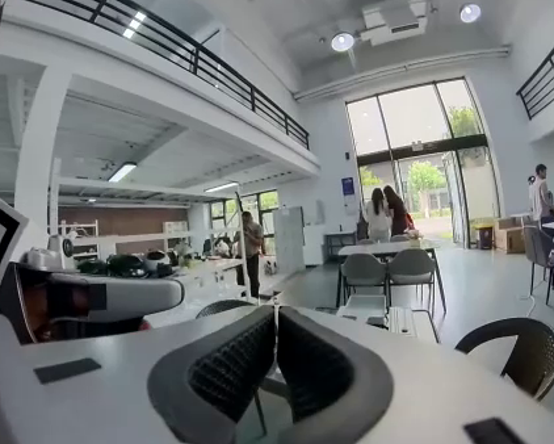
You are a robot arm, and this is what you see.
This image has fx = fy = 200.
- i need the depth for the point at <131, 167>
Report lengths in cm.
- 280.5 cm from the camera.
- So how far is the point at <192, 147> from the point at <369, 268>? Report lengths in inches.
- 131.8 in or so.
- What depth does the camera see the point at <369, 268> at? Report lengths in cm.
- Maybe 189.7 cm.
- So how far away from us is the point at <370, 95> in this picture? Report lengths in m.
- Roughly 4.749 m.
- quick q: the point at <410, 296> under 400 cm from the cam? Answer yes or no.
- yes
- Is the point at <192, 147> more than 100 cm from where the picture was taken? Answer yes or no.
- yes
